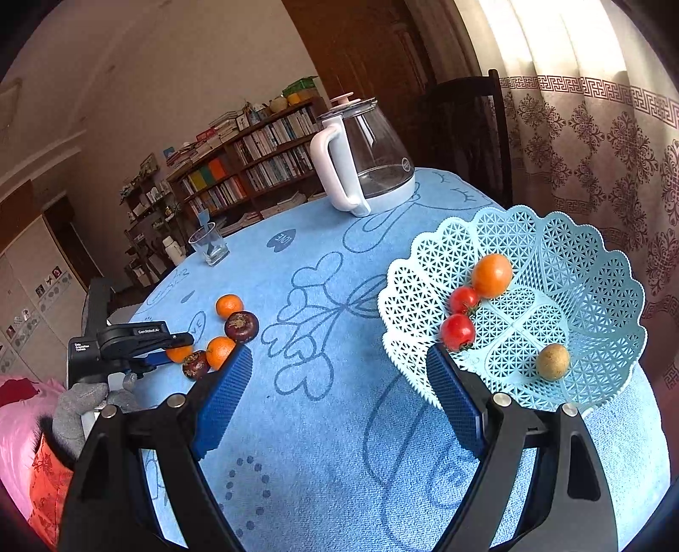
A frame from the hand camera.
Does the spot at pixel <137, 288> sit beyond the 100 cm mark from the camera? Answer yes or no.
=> Yes.
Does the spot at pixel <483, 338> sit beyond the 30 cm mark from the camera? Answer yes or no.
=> No.
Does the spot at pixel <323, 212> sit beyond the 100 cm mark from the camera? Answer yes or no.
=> No.
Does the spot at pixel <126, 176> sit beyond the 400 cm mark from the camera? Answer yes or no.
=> No.
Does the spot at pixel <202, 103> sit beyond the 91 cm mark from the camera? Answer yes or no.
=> Yes.
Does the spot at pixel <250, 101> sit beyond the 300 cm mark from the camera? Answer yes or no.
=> No.
